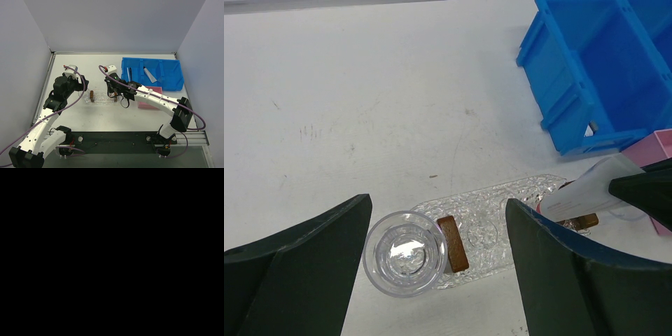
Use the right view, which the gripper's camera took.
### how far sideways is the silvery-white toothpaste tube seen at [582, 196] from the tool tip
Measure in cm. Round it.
Right 13cm

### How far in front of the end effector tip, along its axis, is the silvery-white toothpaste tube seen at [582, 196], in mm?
Approximately 64mm

